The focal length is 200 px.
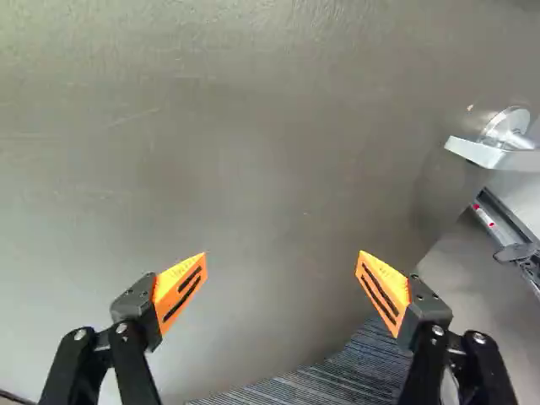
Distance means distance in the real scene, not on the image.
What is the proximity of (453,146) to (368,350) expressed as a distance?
97.9cm

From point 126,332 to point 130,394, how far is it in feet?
0.10

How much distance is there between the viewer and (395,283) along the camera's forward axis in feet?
0.43

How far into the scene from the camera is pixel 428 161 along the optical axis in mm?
312

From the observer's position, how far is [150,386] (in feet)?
0.26

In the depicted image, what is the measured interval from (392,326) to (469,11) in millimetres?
359

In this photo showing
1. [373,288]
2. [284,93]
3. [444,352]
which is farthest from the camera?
[284,93]

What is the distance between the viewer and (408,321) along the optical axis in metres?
0.11

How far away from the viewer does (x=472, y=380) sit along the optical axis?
0.10m

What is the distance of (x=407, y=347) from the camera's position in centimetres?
11.3

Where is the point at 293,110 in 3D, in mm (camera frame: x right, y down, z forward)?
(19, -119, 236)

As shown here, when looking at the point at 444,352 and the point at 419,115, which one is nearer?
the point at 444,352

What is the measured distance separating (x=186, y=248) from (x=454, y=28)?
0.44 meters

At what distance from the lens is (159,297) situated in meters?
0.12

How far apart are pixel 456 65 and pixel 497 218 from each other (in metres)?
0.71

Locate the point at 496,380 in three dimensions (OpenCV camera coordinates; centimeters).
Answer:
(9.2, 7.1, 7.8)

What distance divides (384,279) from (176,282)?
14.4 centimetres

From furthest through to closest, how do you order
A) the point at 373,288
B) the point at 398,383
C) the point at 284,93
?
the point at 398,383
the point at 284,93
the point at 373,288

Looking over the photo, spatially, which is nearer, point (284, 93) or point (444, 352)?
point (444, 352)

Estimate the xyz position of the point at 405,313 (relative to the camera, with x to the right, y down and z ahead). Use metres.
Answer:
(0.074, 0.059, 0.115)

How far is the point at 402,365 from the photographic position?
34.86 inches

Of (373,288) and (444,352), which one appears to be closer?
(444,352)

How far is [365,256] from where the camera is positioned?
0.554 ft
